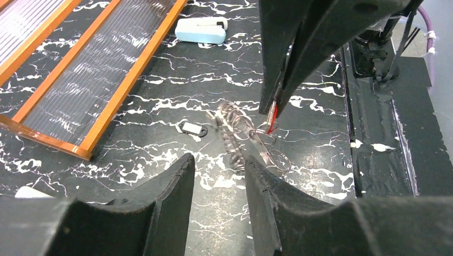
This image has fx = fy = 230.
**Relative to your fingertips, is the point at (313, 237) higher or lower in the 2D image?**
lower

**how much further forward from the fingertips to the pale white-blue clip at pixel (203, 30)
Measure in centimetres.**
about 36.6 centimetres

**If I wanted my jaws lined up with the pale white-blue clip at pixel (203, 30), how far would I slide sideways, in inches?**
left by 1.4 inches

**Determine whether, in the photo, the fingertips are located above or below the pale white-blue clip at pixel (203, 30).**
below

